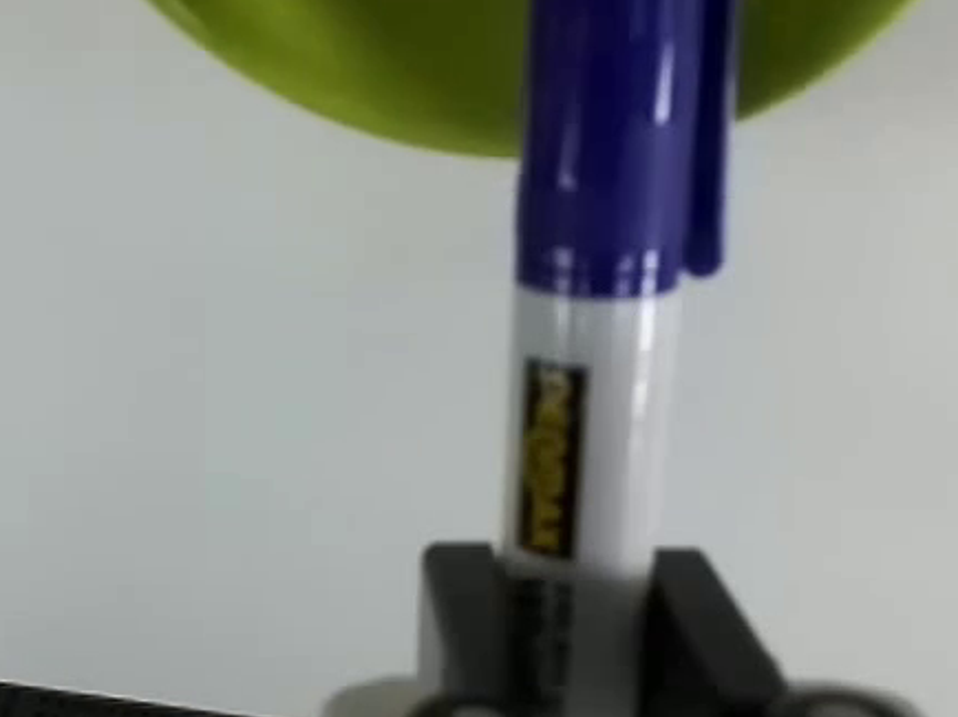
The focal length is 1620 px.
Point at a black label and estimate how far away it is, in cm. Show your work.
Pixel: (555, 382)
Edge pixels: (543, 556), (555, 364)
Apparent size = √((555 - 543)² + (556 - 364)²) = 192 px
Physical size ≈ 1.9 cm
Distance = focal length · physical size / apparent size = 1620 · 1.9 / 192 = 16.0 cm
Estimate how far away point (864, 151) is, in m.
0.283
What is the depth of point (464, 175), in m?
0.312
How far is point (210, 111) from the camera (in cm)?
31.5
